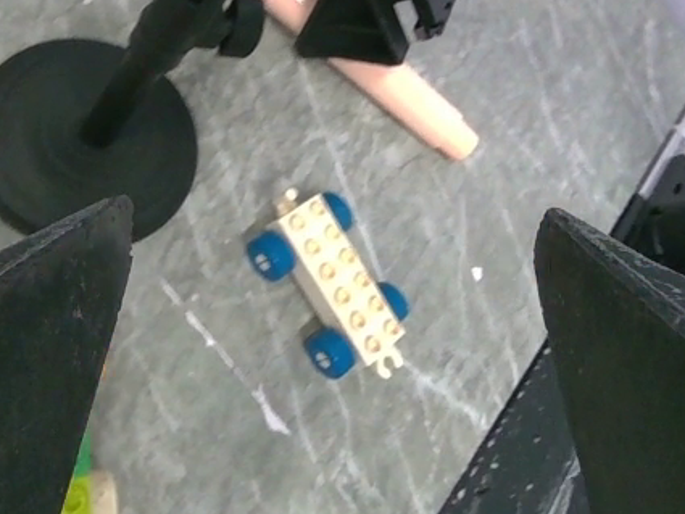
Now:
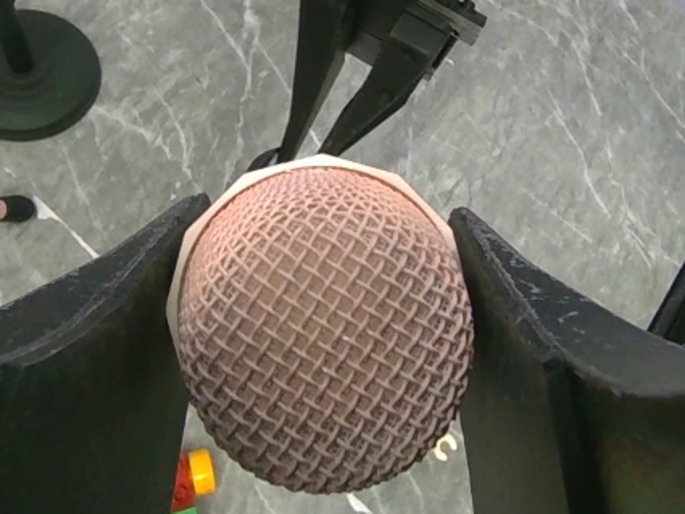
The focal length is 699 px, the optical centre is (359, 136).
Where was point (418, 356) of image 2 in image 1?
moved
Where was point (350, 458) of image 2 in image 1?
moved
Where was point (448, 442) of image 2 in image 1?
[394, 360]
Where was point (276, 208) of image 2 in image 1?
moved
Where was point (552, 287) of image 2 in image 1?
on the gripper
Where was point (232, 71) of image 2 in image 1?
out of view
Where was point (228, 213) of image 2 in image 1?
moved
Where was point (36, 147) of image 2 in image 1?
out of view
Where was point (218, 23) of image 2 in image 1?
out of view
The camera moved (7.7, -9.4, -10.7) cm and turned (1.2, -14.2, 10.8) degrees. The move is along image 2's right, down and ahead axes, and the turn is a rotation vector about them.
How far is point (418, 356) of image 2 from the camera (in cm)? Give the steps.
Match in image 1: it moved, so can't triangulate
Depth ≈ 10.0 cm
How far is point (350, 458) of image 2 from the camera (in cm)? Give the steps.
Match in image 1: it moved, so can't triangulate
Depth ≈ 9.9 cm
